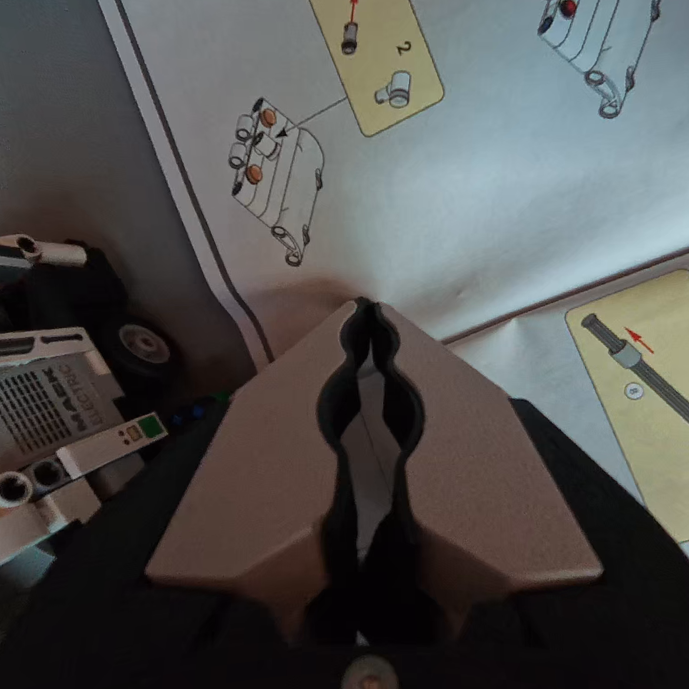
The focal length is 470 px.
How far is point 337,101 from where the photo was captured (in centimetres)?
14.4

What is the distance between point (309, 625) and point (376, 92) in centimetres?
16.3

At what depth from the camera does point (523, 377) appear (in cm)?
13.6

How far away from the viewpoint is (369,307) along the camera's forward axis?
5.30 inches

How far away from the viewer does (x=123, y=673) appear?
55 millimetres

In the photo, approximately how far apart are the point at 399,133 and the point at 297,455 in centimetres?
10.1

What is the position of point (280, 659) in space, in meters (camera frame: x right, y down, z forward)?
(-0.007, 0.034, 0.051)

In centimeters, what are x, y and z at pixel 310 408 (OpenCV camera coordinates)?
(-0.6, 1.3, 9.4)

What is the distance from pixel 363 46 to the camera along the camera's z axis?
141 millimetres

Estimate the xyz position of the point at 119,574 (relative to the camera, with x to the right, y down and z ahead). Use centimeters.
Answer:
(-3.0, 3.1, 6.6)

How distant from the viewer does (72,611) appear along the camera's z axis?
0.062 metres

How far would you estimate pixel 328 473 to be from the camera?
0.079 meters

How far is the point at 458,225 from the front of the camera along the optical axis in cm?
13.7

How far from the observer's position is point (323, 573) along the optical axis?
71 millimetres
